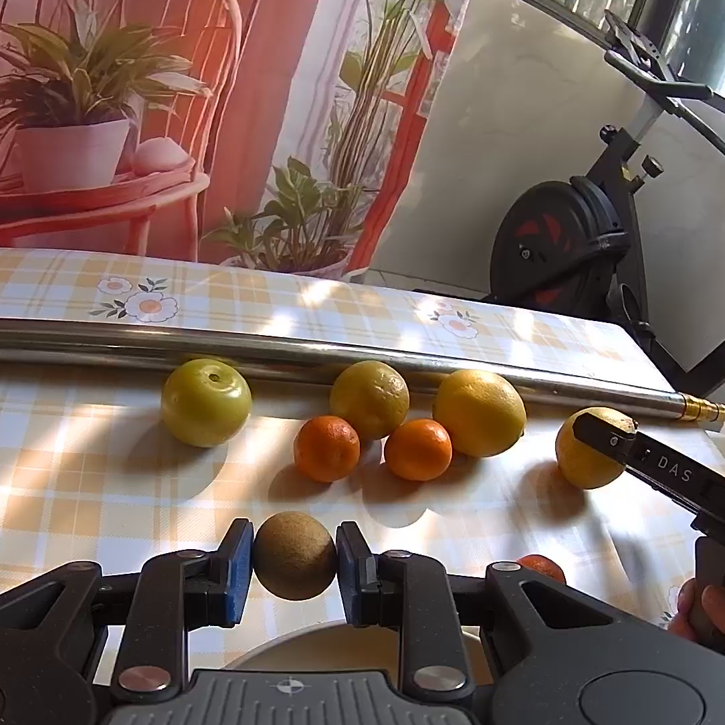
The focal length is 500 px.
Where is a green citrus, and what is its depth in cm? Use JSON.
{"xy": [206, 402], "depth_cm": 24.2}
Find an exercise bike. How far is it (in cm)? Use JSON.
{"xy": [582, 229], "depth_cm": 101.6}
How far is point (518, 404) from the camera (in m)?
0.290
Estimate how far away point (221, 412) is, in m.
0.246
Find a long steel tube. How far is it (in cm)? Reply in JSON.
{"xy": [101, 346], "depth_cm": 27.3}
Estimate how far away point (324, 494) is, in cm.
26.5
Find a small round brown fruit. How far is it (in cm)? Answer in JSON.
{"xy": [295, 554], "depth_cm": 13.5}
